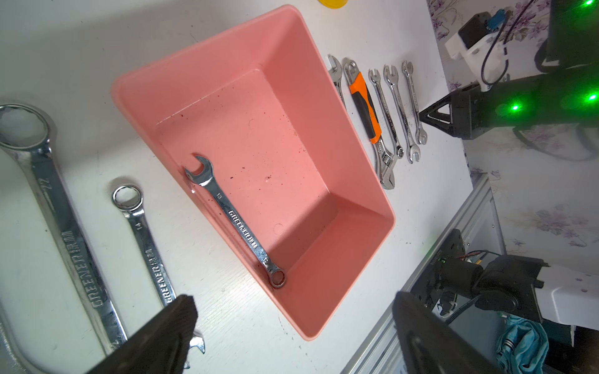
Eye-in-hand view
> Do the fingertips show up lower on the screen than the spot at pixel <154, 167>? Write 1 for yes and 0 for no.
1.
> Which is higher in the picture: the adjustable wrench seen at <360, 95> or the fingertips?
In the picture, the adjustable wrench seen at <360, 95> appears higher than the fingertips.
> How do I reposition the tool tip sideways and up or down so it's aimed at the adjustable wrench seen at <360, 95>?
Adjust 100 mm to the right and 57 mm up.
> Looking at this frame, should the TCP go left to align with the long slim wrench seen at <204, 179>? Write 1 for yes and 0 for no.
1
